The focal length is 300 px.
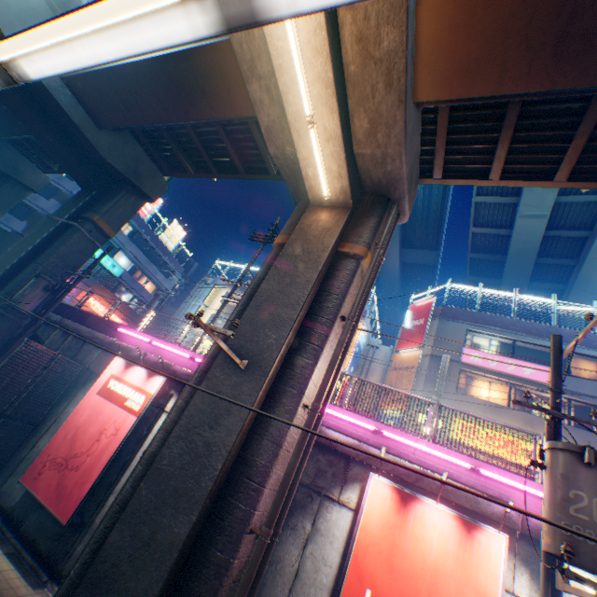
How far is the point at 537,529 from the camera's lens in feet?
19.9

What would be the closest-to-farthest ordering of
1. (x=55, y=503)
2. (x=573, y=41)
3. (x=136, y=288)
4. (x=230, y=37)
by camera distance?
(x=573, y=41)
(x=230, y=37)
(x=55, y=503)
(x=136, y=288)

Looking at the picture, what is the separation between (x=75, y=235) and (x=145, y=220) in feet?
81.3

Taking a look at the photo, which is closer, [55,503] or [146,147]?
[55,503]

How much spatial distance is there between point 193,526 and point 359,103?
10.0 metres

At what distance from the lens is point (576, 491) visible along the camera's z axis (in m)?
4.49

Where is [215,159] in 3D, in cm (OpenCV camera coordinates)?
(-409, -690, 1477)

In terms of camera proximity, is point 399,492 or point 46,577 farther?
point 46,577

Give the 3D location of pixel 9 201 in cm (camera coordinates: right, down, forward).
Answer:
(-2147, -718, 2220)

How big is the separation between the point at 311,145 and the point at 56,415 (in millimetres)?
13084

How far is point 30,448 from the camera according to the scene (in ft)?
34.7

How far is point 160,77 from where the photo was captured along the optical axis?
1039 cm

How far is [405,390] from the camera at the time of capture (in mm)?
19531

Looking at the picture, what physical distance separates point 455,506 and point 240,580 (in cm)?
483

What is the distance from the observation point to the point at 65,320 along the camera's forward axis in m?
14.0

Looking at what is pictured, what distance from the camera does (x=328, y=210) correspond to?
977 cm

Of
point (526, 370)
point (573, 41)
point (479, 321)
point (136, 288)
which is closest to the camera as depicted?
point (573, 41)

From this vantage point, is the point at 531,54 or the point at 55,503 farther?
the point at 55,503

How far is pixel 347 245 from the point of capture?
29.7 ft

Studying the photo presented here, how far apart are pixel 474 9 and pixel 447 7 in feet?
1.74

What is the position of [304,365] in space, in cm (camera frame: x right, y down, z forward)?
(15, 161, 720)

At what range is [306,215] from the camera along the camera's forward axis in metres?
9.91

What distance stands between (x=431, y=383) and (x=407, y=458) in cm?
1278
